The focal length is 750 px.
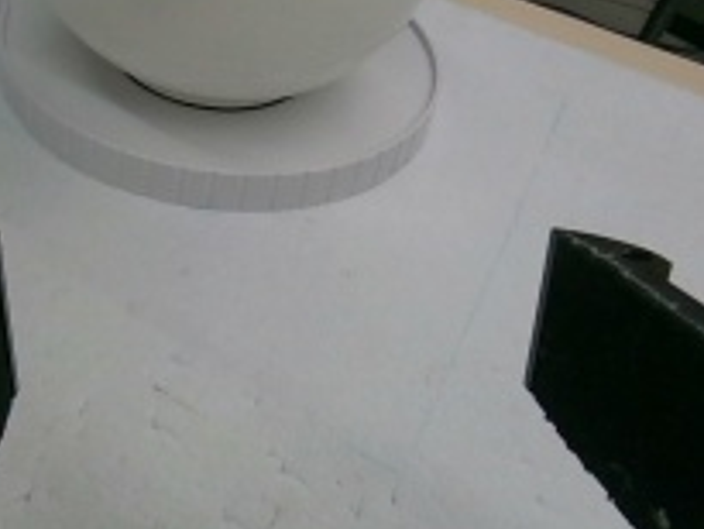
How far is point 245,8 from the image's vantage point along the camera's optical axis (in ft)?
0.656

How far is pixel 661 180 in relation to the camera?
309 millimetres

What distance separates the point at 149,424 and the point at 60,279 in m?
0.054

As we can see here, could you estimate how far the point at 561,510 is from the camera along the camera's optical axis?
0.635 ft

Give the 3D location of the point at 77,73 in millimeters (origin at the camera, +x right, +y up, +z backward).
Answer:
(-95, 66, -250)

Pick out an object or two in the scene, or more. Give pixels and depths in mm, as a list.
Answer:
- bowl [242,25]: 204 mm

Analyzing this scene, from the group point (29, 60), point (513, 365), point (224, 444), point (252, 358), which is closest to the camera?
point (224, 444)

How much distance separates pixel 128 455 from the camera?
17.1cm

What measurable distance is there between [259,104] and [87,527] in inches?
6.02

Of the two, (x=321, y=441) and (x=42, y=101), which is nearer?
(x=321, y=441)

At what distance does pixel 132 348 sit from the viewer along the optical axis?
0.193 m

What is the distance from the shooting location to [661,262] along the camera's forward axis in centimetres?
10.7

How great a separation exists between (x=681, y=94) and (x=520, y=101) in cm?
8.1

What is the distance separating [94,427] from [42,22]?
0.168m

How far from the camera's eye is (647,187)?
0.303 meters

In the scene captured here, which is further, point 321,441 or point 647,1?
point 647,1

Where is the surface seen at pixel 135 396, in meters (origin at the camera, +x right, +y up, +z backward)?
(-0.055, -0.034, -0.183)

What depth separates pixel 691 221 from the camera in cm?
29.4
